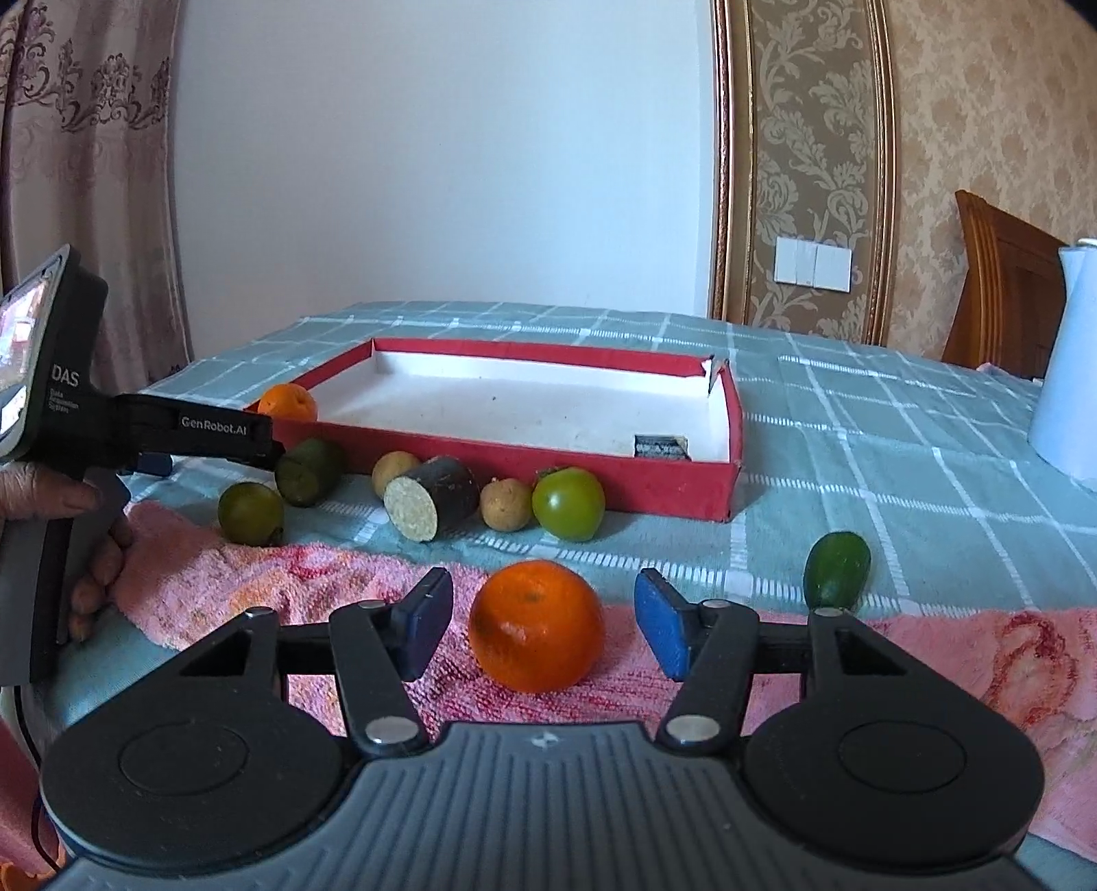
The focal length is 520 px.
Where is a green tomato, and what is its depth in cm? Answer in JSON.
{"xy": [569, 499], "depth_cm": 23.2}
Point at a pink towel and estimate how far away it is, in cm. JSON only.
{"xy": [184, 582], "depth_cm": 18.0}
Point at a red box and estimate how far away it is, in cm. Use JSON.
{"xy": [512, 410], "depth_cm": 38.0}
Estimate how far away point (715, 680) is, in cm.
6.7
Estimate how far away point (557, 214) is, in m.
0.921
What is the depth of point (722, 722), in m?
0.057
